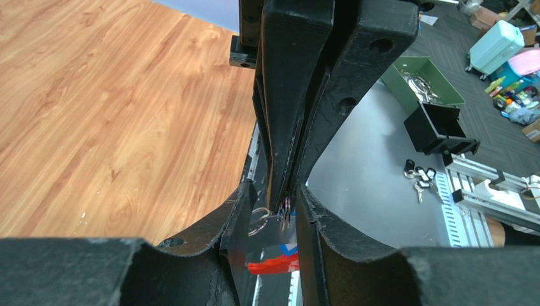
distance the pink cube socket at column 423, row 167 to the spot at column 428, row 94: not in this picture
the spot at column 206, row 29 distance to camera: 73 cm
